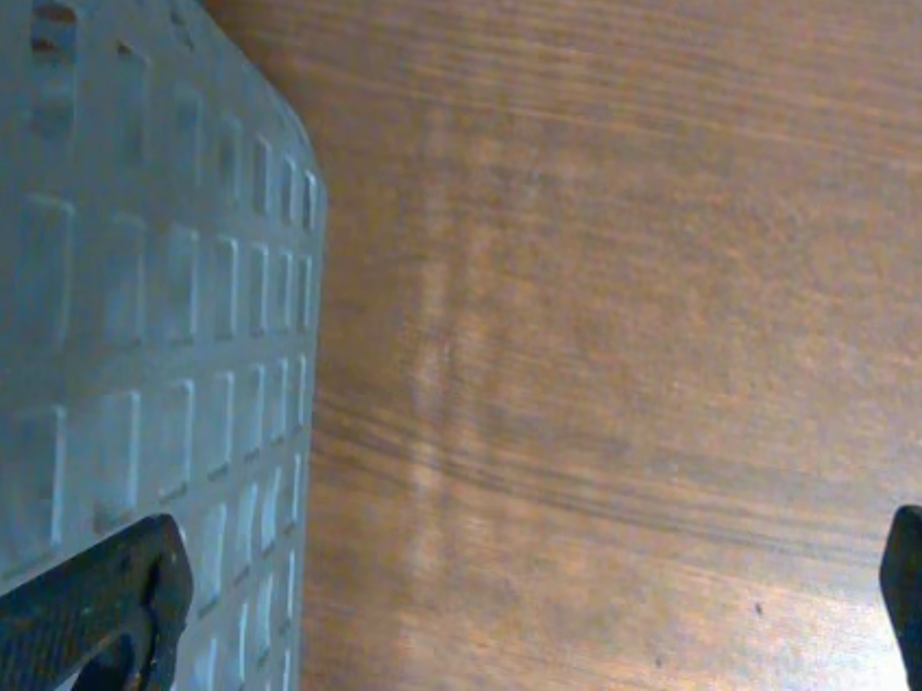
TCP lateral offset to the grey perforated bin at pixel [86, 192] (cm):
8.8 left
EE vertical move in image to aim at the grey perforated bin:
up
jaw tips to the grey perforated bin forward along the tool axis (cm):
6.1
